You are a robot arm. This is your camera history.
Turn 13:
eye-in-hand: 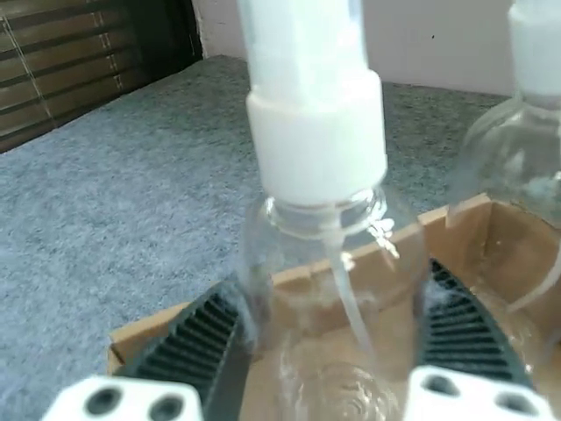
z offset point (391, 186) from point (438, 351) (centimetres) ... 15
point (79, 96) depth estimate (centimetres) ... 41
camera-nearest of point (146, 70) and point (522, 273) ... point (522, 273)
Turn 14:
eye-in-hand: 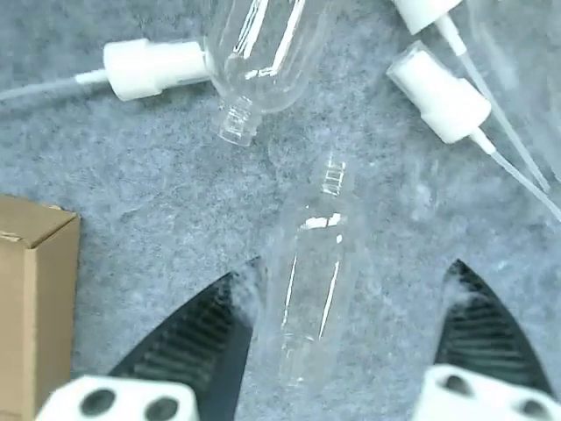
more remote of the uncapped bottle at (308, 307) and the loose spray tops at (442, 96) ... uncapped bottle
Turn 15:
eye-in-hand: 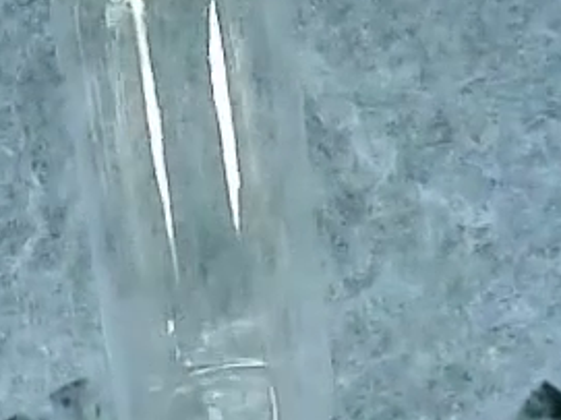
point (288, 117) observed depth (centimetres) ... 19
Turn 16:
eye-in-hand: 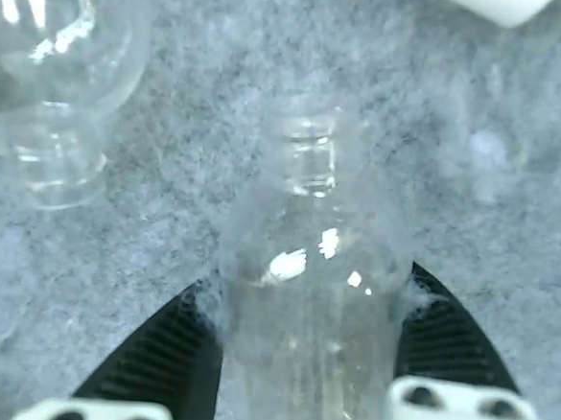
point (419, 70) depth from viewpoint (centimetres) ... 10
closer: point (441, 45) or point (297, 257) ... point (441, 45)
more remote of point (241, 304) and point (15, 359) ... point (15, 359)
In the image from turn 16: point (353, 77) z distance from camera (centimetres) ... 10
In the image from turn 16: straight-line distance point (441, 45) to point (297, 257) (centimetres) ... 6
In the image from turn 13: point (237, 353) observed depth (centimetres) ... 10
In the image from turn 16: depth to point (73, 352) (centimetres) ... 14
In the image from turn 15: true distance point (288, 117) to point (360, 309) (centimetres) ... 4
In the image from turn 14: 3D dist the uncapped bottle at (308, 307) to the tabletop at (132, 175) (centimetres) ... 12
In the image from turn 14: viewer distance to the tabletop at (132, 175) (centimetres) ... 20
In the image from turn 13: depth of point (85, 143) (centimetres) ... 33
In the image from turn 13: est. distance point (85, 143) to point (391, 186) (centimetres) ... 25
